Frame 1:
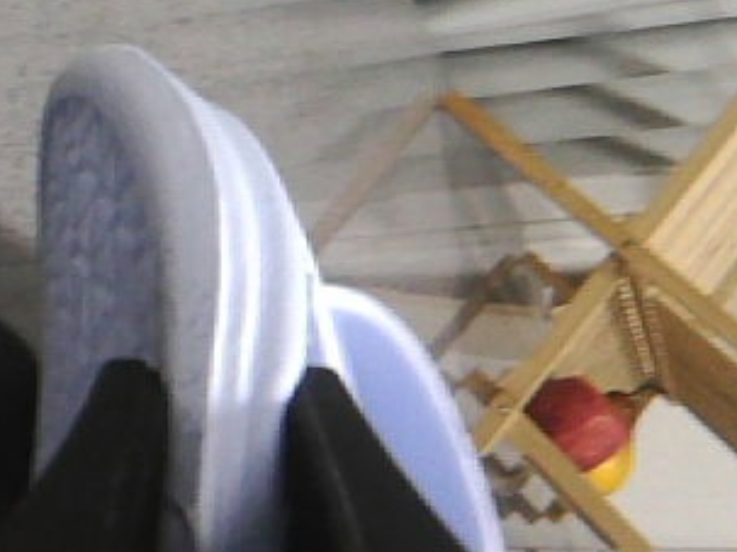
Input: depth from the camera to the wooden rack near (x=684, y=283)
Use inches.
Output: 38.5in
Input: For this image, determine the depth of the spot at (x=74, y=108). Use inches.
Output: 6.1in
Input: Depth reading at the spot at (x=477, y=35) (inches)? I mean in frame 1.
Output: 42.1in
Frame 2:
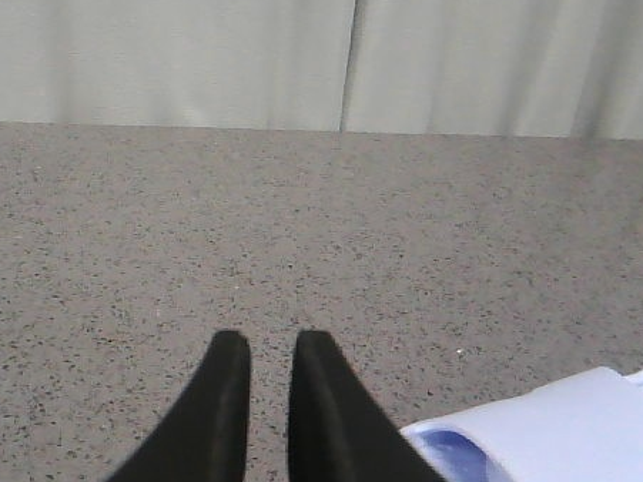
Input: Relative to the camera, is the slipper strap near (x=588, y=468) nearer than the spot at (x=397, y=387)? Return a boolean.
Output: true
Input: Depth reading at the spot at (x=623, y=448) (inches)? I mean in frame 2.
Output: 8.9in
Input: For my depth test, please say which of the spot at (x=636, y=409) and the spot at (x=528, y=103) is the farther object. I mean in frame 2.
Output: the spot at (x=528, y=103)
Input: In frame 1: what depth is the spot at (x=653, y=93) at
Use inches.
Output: 47.5in
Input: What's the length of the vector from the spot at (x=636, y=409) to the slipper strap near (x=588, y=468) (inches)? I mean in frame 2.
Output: 1.3in
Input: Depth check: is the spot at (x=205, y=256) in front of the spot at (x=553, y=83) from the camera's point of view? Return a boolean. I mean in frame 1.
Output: true
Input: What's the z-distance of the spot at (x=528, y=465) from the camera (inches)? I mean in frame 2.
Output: 8.6in
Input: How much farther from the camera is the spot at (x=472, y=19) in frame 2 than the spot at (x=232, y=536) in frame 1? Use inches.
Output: 22.3in
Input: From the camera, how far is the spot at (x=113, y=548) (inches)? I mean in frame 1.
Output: 3.2in
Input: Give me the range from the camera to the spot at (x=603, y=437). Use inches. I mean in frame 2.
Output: 9.0in
